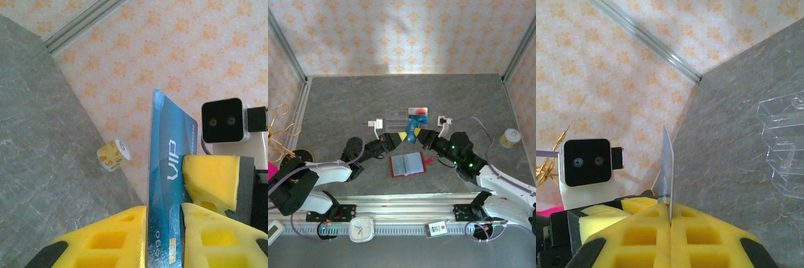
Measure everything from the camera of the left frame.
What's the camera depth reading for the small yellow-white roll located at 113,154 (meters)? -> around 0.579 metres
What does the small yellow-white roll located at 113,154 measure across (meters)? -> around 0.090 metres
